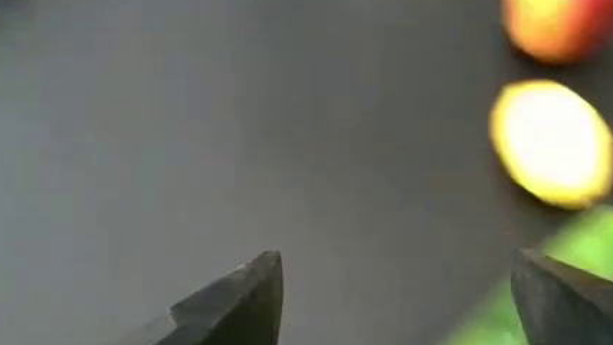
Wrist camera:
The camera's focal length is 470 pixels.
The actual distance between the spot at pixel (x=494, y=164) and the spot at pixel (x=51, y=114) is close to 30.3 cm.
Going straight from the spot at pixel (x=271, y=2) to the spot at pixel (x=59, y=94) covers 16.8 cm.
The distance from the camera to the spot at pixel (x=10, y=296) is 28.1 cm.
